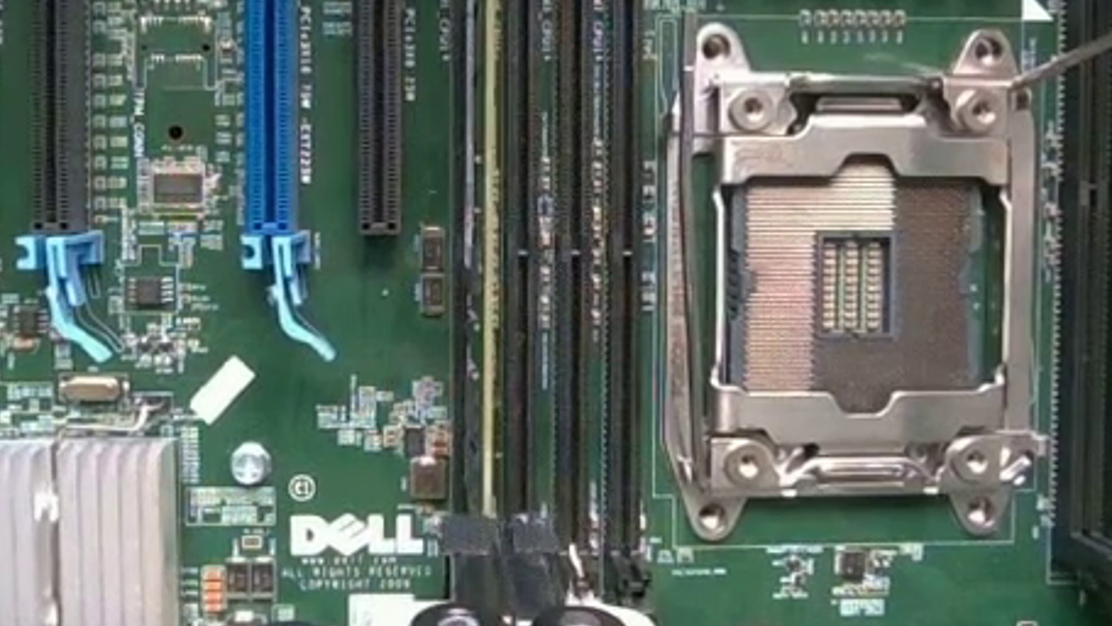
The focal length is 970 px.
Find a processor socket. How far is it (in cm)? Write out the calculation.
Location: (868, 363)
Edges: (848, 76), (856, 495)
Size in pixels = √((856 − 848)² + (495 − 76)²) = 419 px
Physical size ≈ 8.4 cm
Distance = focal length × physical size ÷ size in pixels = 970 × 8.4 ÷ 419 = 19.4 cm
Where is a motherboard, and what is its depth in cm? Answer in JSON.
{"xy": [450, 81], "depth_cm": 19.2}
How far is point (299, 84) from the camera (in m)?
0.191
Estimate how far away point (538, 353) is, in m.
0.191
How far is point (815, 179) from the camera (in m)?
0.192
